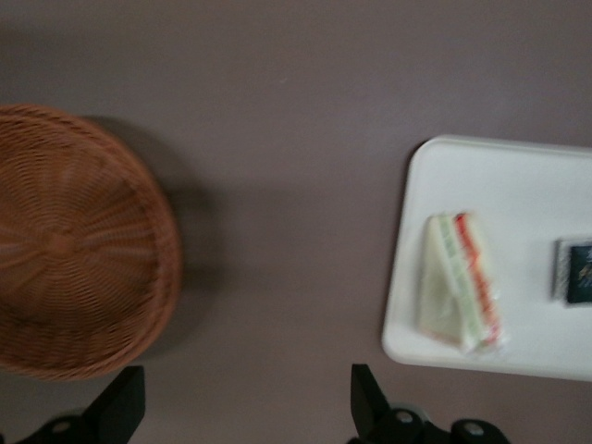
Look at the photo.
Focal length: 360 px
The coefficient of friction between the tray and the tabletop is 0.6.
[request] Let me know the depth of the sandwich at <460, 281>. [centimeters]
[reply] 41.1 centimetres.
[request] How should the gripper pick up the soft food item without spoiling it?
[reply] Grip it gently across its sides with light force so that it doesn't get squashed.
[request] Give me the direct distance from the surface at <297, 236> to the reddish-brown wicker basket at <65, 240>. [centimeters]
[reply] 26.2 centimetres.
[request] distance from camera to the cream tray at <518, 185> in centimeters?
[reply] 39.1 centimetres.
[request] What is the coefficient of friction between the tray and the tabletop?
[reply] The coefficient of friction is 0.6.
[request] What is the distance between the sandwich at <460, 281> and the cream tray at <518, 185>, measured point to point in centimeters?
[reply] 12.3 centimetres.
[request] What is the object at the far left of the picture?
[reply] It is a round, reddish-brown wicker basket.
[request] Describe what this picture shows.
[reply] A round woven basket and a white tray holding a wrapped sandwich and a small dark item sit on a grey-brown surface, with black gripper fingers at the bottom edge.
